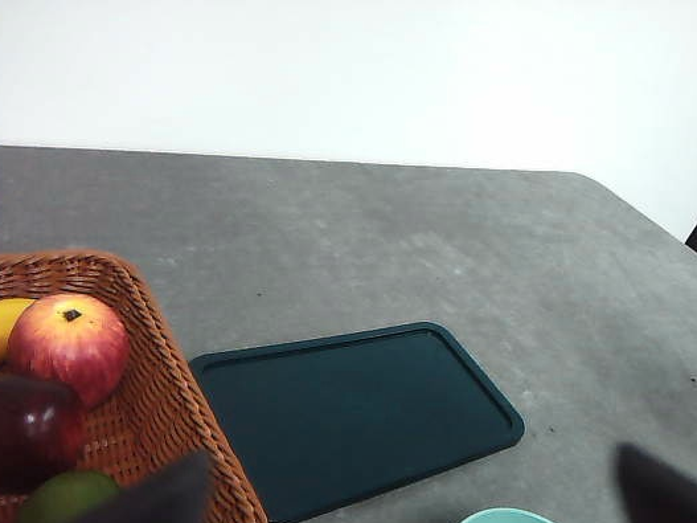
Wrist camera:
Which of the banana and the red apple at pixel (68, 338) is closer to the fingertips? The red apple.
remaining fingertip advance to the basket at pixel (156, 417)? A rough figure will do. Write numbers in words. Two hundred forty millimetres.
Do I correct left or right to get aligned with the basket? Left.
